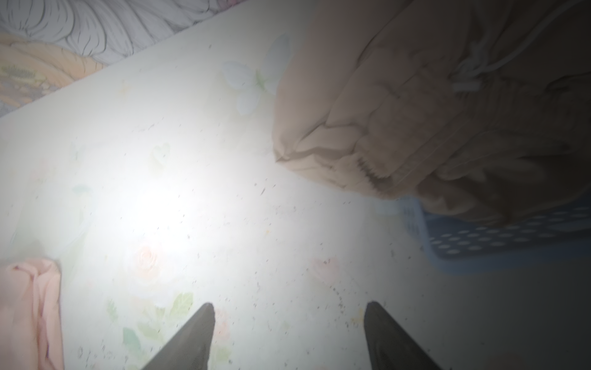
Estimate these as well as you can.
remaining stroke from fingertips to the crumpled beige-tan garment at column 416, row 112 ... 4in
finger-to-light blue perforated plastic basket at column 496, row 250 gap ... 6in
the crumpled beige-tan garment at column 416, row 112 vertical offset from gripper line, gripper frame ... up: 3in
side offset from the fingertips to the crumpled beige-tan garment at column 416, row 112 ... right: 4in
